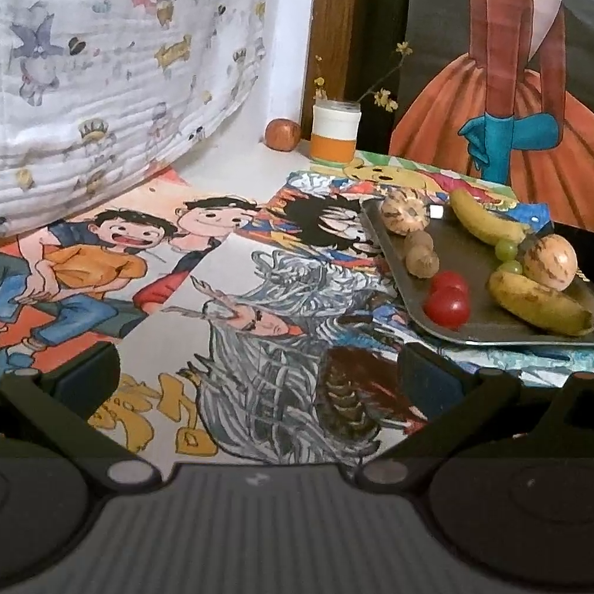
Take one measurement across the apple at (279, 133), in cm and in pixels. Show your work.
Actual size ≈ 6.6 cm
Edge pixels: (265, 131), (300, 138)
Size in the image = √((300 - 265)² + (138 - 131)²) = 36 px
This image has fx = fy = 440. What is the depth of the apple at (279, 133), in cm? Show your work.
Depth = focal length · actual size / size in the image = 440 · 6.6 / 36 = 80.7 cm
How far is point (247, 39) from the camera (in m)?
0.576
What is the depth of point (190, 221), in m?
0.417
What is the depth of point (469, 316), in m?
0.293
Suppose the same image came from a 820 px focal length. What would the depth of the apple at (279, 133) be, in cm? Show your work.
Depth = focal length · actual size / size in the image = 820 · 6.6 / 36 = 150.3 cm
